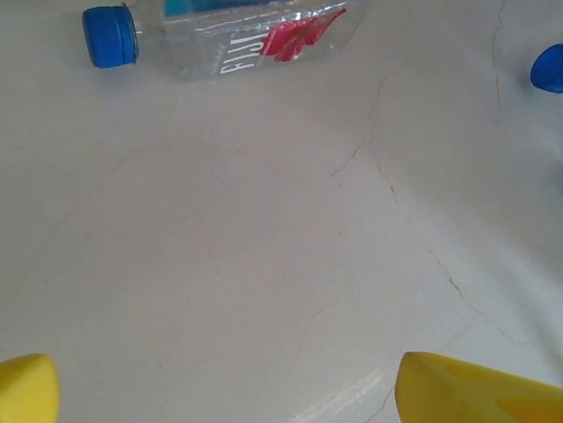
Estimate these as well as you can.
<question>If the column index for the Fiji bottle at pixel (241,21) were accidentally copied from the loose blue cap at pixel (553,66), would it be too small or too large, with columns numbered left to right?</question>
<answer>Too large.</answer>
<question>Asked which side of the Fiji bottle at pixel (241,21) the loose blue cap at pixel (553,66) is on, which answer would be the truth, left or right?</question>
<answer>Right.</answer>
